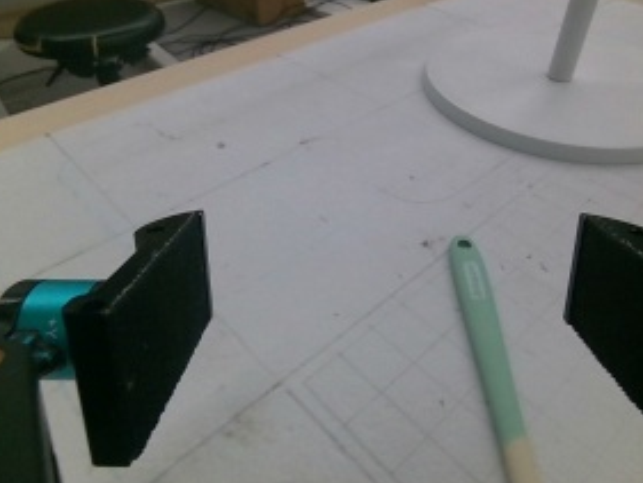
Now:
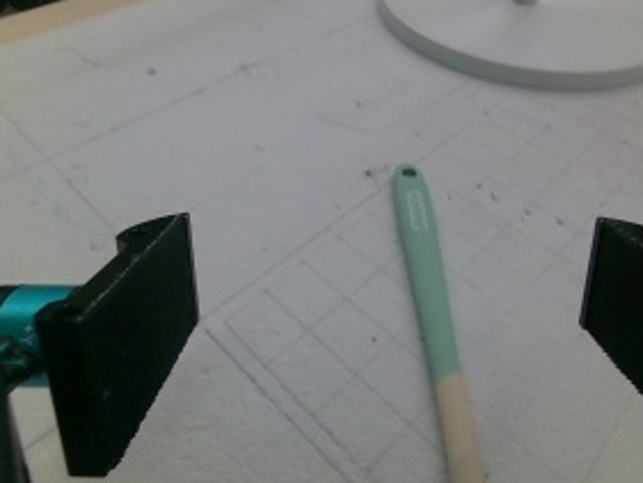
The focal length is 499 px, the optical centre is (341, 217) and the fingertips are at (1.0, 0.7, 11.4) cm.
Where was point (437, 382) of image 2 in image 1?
[504, 445]
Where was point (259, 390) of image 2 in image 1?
[340, 448]
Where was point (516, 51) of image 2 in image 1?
[555, 127]
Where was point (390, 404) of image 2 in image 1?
[461, 465]
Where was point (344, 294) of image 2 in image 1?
[411, 358]
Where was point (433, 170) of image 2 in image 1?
[485, 241]
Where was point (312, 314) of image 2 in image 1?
[383, 377]
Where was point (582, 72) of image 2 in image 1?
[619, 147]
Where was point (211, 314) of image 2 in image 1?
[291, 375]
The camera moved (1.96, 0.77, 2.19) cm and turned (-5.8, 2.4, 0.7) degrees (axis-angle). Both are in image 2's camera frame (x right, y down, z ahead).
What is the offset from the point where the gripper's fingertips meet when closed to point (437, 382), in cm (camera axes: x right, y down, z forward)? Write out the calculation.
Same point in image 1: (504, 445)
Lens distortion: small
Without the rotation = (504, 445) rotated by (5.8, -2.4, -0.7) degrees = (478, 382)
Shift in x = 478 - 437 = 41 px
Pixels from centre = 478 - 341 = 137 px
Depth = (focal length * move right - pixels from centre * move ahead) / shift = (499 * 1.96 - 137 * 2.19) / 41 = (978.04 - 300.03) / 41 = 678.01 / 41 = 16.5 cm
Right of the camera = (x - centre x) * depth / focal length = (437 - 341) * 16.5 / 499 = 3.2 cm
Down from the camera = (y - centre y) * depth / focal length = (382 - 217) * 16.5 / 499 = 5.5 cm
Offset = (right, down, depth) - fingertips = (3.2, 5.5, 16.5) - (1.0, 0.7, 11.4) = (2.2, 4.8, 5.1) cm
Would the fingertips close on that exact spot? no
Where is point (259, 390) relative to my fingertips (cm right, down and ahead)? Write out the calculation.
Same point in image 1: (340, 448)
Lens distortion: small
Without the rotation = (340, 448) rotated by (5.8, -2.4, -0.7) degrees = (322, 389)
Shift in x = 322 - 259 = 63 px
Pixels from centre = 322 - 341 = -19 px
Depth = (focal length * move right - pixels from centre * move ahead) / shift = (499 * 1.96 - (-19) * 2.19) / 63 = (978.04 - (-41.61)) / 63 = 1019.65 / 63 = 16.2 cm
Right of the camera = (x - centre x) * depth / focal length = (259 - 341) * 16.2 / 499 = -2.7 cm
Down from the camera = (y - centre y) * depth / focal length = (390 - 217) * 16.2 / 499 = 5.6 cm
Offset = (right, down, depth) - fingertips = (-2.7, 5.6, 16.2) - (1.0, 0.7, 11.4) = (-3.7, 4.9, 4.8) cm
Would the fingertips close on that exact spot? no
